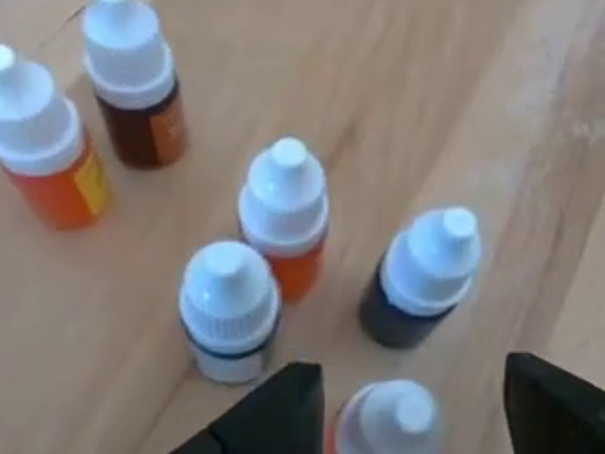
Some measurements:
Q1. The point at column 426, row 335: more than 6 cm from the lens or not? True or false?
A1. True.

Q2. Please tell me the depth of the point at column 458, row 55 as seen from the camera.
A2. ~18.4 cm.

Q3. the point at column 258, row 279 vs the point at column 338, row 357, which is further away
A3. The point at column 338, row 357.

Q4. camera to the point at column 62, row 326 distance pls
A4. ~13.8 cm.

